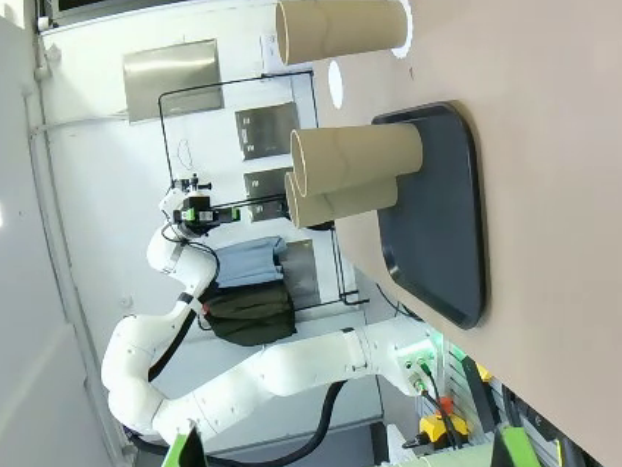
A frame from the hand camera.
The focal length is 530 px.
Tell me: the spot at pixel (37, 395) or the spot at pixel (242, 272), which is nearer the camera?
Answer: the spot at pixel (37, 395)
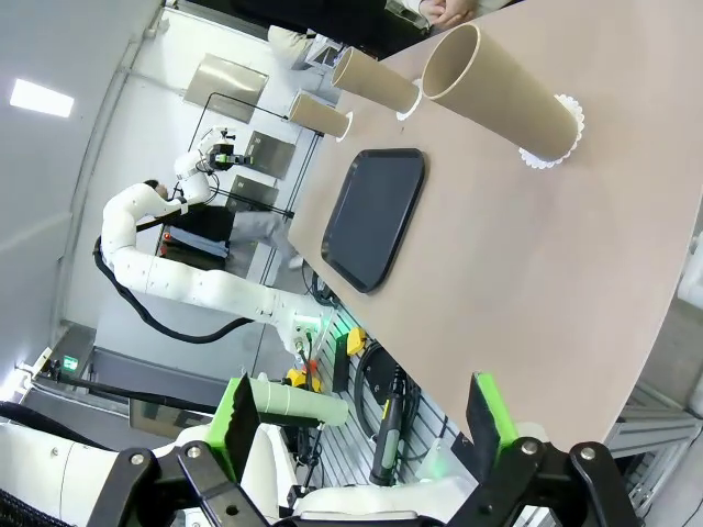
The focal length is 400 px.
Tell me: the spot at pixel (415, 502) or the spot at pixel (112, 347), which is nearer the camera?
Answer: the spot at pixel (415, 502)
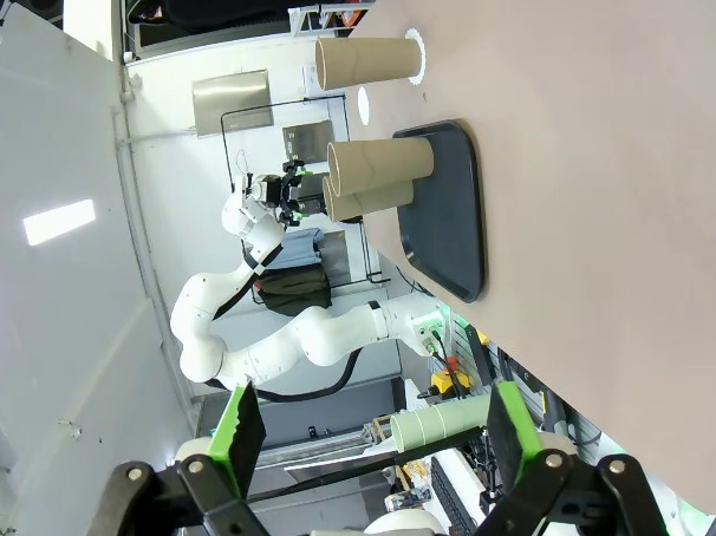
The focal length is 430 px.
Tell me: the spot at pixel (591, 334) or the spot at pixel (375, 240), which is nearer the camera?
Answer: the spot at pixel (591, 334)
